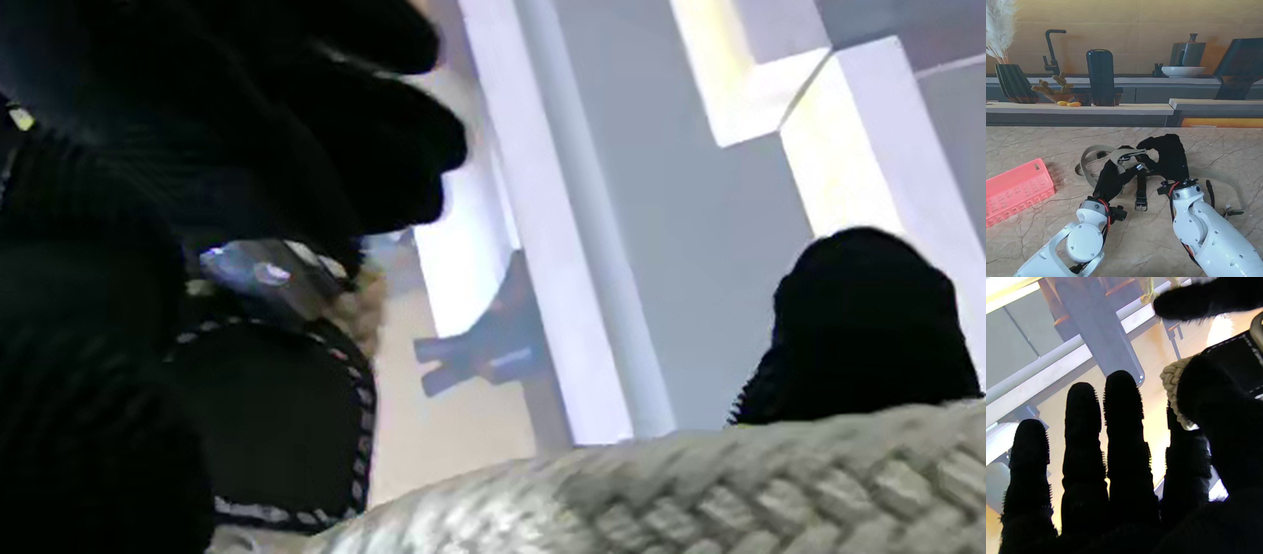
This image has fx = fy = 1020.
whether the spot at x=952, y=95 is farther from the viewer than the spot at x=120, y=129
(yes/no)
=> Yes.
What is the depth value of the spot at x=391, y=86? Give it in centimeters.
=> ~20.5 cm.
From the camera, how far is the spot at x=854, y=217? Give it in centimeters.
=> ~44.5 cm.
distance from camera to the spot at x=443, y=469? Give it in centimeters.
=> ~46.2 cm.
Which object has the greater depth, the spot at x=567, y=151 or the spot at x=208, y=223?
=> The spot at x=567, y=151.
How distant is the spot at x=854, y=217 from the spot at x=208, y=223? Give it in centimeters.
=> ~36.8 cm.
Please determine how far apart the spot at x=391, y=86 and the spot at x=567, y=151 are. Give it in centimeters.
=> ~28.9 cm.
